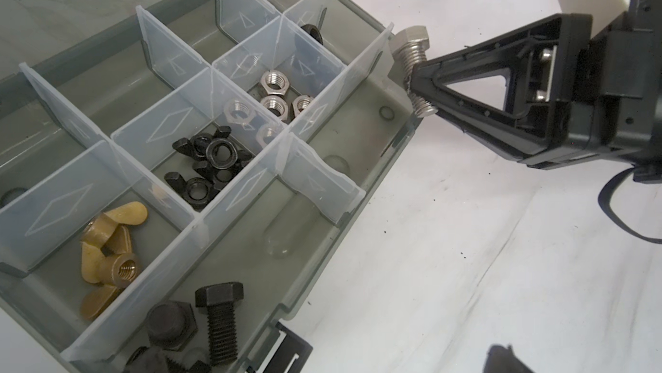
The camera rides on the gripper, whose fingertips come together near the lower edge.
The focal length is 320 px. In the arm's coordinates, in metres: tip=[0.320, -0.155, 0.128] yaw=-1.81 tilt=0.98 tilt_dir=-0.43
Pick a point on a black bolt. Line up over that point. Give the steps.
Black bolt: pixel (215, 297)
Spot straight below the gripper: (281, 369)
Gap right in the image ≈ -0.037 m
Gap up in the image ≈ 0.034 m
Image right, in the arm's axes = (cos(yaw), sin(yaw)) = (cos(-1.81), sin(-1.81)) = (-0.237, -0.972)
Image up, in the arm's axes = (-sin(yaw), cos(yaw)) = (0.972, -0.237)
Move = gap right × image right + gap up × image up = -0.037 × (-0.237, -0.972) + 0.034 × (0.972, -0.237) = (0.042, 0.028) m
Target = tip + move = (0.320, -0.155) + (0.042, 0.028) = (0.362, -0.127) m
Length of the move = √(0.042² + 0.028²) = 0.050 m
Lined up before the move (within 0.02 m)? 0.050 ≥ 0.02, so no
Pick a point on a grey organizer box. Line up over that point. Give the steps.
Grey organizer box: pixel (263, 239)
Spot straight below the gripper: (281, 369)
Gap right in the image ≈ -0.011 m
Gap up in the image ≈ 0.075 m
Image right, in the arm's axes = (cos(yaw), sin(yaw)) = (cos(-1.81), sin(-1.81)) = (-0.237, -0.972)
Image up, in the arm's axes = (-sin(yaw), cos(yaw)) = (0.972, -0.237)
Move = gap right × image right + gap up × image up = -0.011 × (-0.237, -0.972) + 0.075 × (0.972, -0.237) = (0.076, -0.007) m
Target = tip + move = (0.320, -0.155) + (0.076, -0.007) = (0.396, -0.162) m
Length of the move = √(0.076² + (-0.007)²) = 0.076 m
Lined up before the move (within 0.02 m)? 0.076 ≥ 0.02, so no
